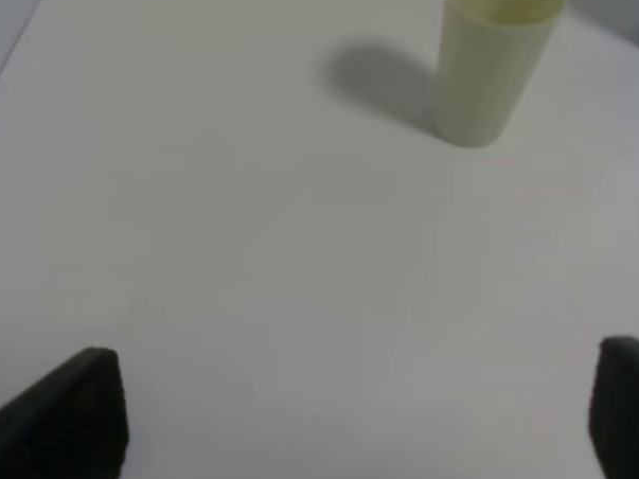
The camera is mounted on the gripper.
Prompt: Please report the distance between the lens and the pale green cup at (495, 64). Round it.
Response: 32 cm

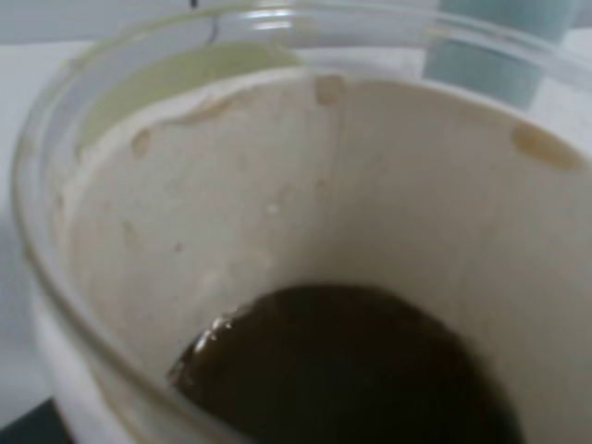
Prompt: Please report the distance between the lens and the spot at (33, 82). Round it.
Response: 24 cm

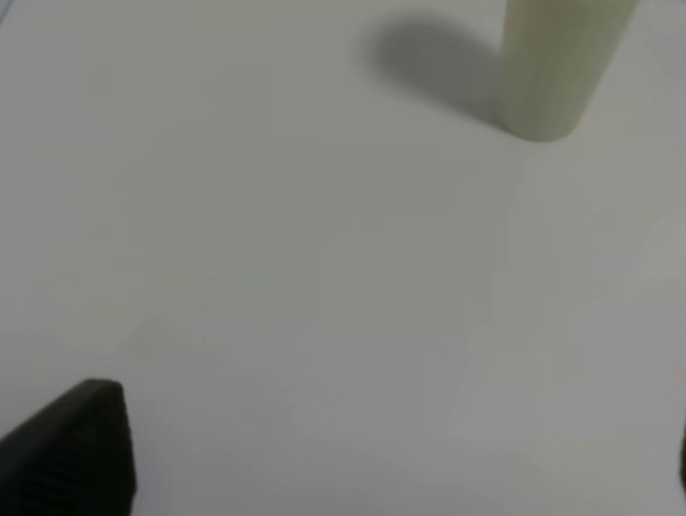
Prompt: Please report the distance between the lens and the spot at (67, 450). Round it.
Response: 10 cm

